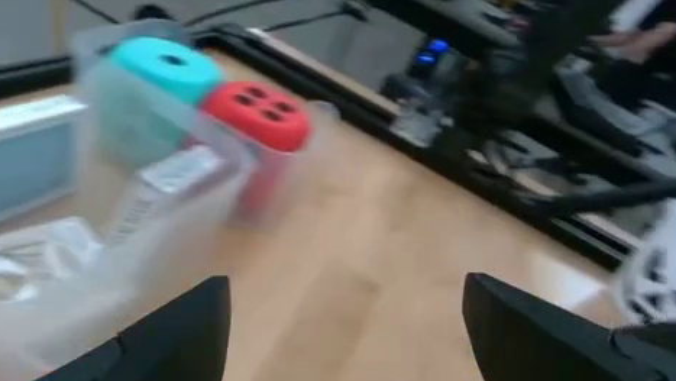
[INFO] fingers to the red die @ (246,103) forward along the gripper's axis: 10.8 inches
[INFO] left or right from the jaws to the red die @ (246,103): Left
